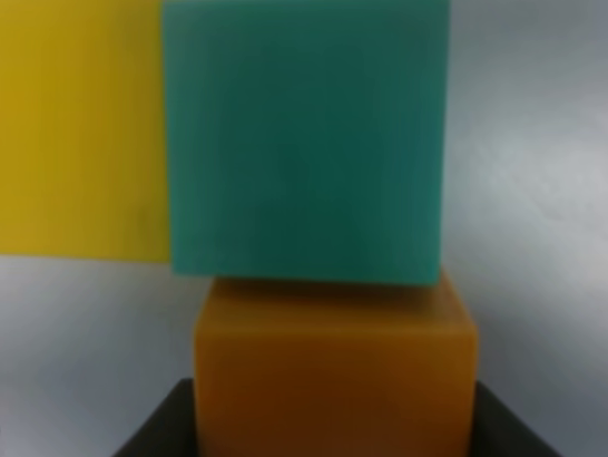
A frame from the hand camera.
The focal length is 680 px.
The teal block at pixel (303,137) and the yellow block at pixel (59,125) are 0.056 m apart.
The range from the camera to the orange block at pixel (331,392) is 0.097 m.
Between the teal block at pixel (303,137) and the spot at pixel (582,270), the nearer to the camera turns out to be the teal block at pixel (303,137).
